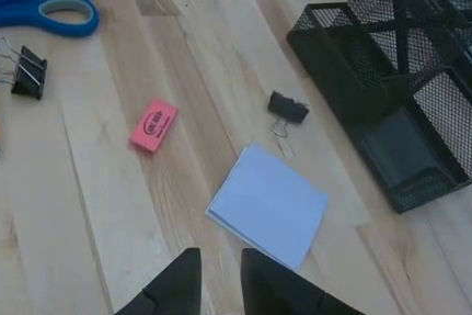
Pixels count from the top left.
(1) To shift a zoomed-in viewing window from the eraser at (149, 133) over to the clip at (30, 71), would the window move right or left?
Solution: left
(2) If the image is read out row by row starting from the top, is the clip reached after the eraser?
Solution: no
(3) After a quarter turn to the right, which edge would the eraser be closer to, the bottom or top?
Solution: top
